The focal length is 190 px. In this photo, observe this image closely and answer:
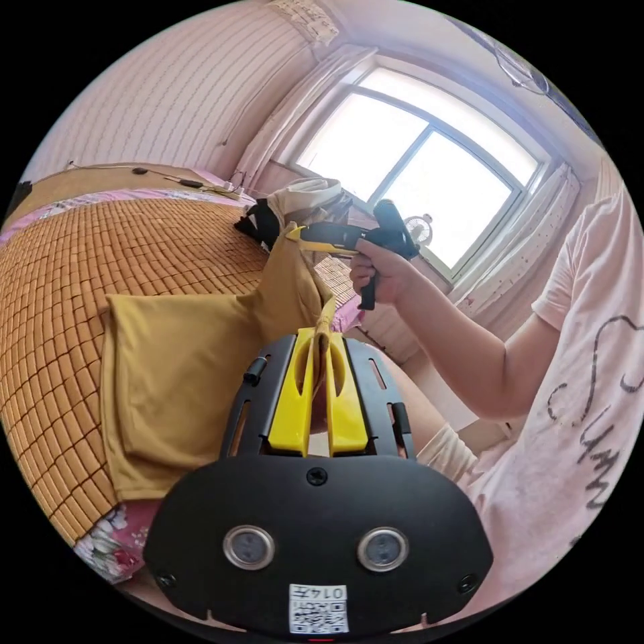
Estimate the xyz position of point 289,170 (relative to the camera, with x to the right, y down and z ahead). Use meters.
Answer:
(-0.404, -1.786, 1.672)

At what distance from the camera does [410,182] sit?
4.751ft

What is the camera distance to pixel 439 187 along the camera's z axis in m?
1.357

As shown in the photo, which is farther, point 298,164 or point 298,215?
point 298,164

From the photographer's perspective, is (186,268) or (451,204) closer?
(186,268)

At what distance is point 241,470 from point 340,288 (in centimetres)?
84.7

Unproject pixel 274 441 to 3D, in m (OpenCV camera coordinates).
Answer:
(-0.018, 0.041, 0.059)

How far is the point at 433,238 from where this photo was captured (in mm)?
1573

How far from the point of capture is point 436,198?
55.67 inches

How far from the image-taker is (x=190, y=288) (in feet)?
1.162

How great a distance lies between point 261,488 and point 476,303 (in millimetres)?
1843

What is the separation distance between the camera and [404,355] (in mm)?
1930

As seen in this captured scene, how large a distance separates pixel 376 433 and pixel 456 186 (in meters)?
2.316

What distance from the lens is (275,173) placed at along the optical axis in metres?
1.703

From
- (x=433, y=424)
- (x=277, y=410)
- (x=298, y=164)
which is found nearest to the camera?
(x=277, y=410)

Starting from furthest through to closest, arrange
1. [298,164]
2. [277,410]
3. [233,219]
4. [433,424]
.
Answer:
[298,164], [233,219], [433,424], [277,410]

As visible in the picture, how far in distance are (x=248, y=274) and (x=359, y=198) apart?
175.2 cm

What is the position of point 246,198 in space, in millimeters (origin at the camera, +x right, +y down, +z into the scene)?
(-630, -1040, 1220)

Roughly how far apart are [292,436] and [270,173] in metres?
2.554

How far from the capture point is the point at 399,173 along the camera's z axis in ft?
4.759

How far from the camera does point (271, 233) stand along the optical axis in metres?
0.677

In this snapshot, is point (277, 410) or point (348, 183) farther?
point (348, 183)

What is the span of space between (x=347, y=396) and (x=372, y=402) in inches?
0.45
